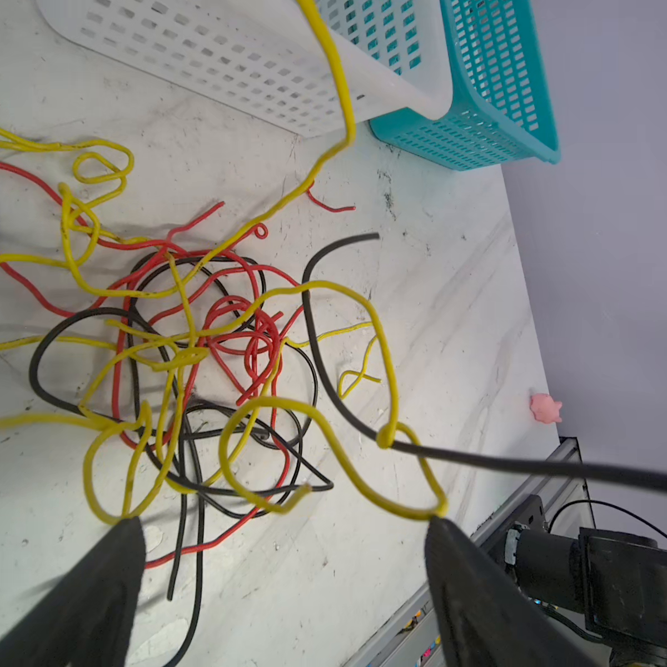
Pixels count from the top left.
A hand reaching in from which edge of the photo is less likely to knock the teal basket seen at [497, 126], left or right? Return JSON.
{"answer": "left"}
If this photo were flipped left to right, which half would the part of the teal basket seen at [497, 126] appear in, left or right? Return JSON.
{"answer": "left"}
